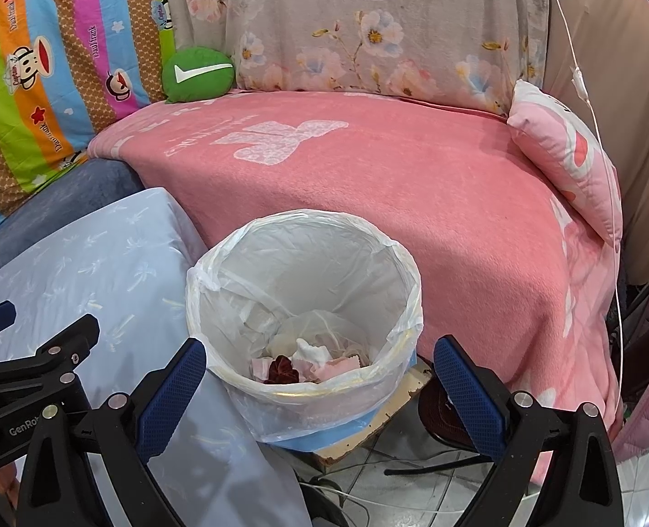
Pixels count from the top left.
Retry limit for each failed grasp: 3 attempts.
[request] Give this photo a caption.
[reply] A gripper reaches toward a lined bin beside a sofa draped in pink.
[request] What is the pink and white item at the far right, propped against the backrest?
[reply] Pillow
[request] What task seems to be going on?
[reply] The gripper seems to be putting items into, or taking them out of, the lined bin.
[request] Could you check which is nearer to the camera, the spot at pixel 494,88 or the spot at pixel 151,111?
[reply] Comparing the spot at pixel 494,88 and the spot at pixel 151,111, the smaller distance from the camera belongs to the spot at pixel 494,88.
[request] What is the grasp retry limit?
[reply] The limit is 3 attempts for each failed grasp.
